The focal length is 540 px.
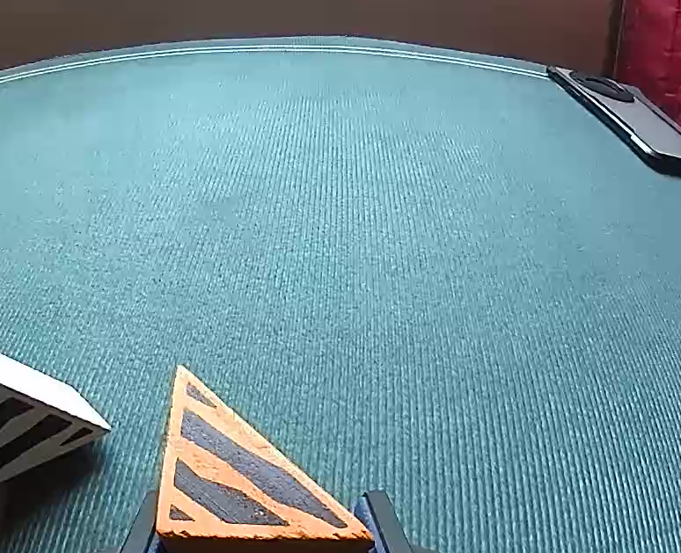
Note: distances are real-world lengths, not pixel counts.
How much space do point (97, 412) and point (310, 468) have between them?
0.211 feet

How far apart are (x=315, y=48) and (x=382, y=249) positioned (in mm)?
266

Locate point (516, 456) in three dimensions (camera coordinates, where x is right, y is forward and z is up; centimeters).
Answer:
(5.1, 14.3, -4.9)

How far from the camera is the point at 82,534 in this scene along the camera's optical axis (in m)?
0.114

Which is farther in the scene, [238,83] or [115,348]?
[238,83]

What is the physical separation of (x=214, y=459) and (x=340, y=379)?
63 mm

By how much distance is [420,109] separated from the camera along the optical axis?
0.319m

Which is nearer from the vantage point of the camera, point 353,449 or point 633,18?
point 353,449

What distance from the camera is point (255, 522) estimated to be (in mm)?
91

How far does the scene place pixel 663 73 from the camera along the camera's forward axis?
422 millimetres

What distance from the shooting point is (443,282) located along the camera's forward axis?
196mm

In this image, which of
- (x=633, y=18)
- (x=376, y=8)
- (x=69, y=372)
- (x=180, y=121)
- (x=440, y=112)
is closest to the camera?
(x=69, y=372)

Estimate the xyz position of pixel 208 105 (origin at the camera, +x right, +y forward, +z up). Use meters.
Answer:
(-0.075, 0.308, 0.104)

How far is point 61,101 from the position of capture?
0.329 m

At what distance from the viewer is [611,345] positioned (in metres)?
0.180

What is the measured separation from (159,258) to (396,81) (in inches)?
9.05

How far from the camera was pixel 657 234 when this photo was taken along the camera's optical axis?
246 millimetres

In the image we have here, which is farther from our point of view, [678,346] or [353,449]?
[678,346]

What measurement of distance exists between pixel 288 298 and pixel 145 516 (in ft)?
0.325

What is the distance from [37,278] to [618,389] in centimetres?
21.5

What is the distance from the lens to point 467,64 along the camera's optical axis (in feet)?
1.349

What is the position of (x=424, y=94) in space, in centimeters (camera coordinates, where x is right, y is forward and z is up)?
(5.7, 34.1, 12.0)

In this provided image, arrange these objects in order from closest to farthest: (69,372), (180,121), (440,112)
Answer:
(69,372) → (180,121) → (440,112)
